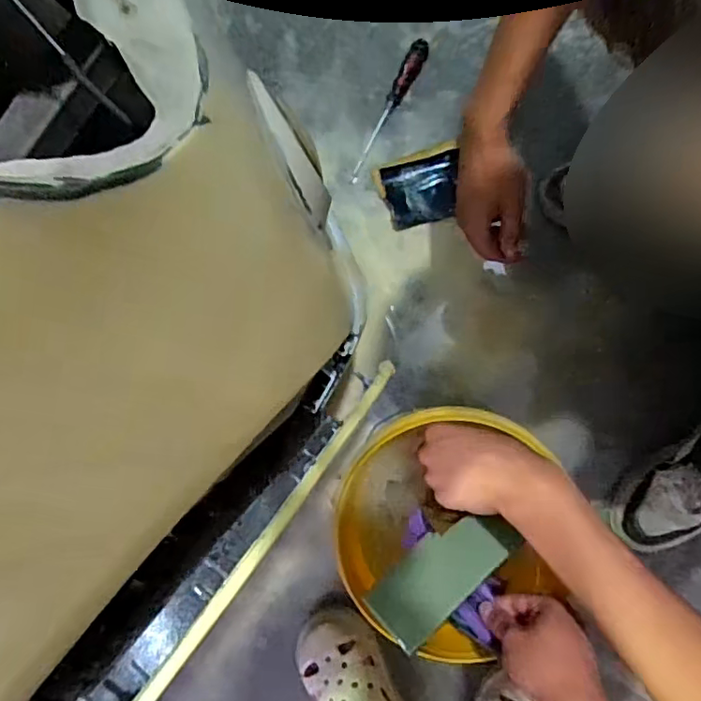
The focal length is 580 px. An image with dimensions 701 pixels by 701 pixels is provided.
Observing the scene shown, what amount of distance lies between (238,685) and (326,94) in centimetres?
92.6

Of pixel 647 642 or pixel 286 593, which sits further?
pixel 286 593

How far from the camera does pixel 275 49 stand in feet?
3.00

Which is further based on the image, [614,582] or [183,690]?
[183,690]

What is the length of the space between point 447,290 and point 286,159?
1.721 feet

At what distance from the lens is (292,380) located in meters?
0.40

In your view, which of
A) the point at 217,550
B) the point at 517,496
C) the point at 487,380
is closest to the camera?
the point at 217,550

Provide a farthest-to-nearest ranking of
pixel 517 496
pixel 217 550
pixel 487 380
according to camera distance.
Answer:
pixel 487 380 > pixel 517 496 > pixel 217 550

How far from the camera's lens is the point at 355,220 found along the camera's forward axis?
2.918 ft

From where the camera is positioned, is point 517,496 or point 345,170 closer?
point 517,496

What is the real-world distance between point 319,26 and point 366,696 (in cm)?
98.8

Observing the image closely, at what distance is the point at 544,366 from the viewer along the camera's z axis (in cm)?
82.4

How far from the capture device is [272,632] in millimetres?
887

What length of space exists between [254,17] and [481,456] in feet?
2.66

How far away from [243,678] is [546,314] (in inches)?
28.07

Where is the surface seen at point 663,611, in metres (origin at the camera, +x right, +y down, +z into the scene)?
(0.225, 0.188, 0.417)

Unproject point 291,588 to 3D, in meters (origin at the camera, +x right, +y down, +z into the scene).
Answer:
(-0.089, 0.361, 0.879)

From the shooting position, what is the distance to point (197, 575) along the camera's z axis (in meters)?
0.39

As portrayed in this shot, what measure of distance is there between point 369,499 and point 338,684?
28.7 cm

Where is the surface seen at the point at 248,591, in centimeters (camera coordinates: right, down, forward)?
(-15.8, 37.5, 89.8)

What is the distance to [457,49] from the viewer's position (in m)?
0.87

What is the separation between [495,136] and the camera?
588 mm

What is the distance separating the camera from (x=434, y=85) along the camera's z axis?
34.38 inches
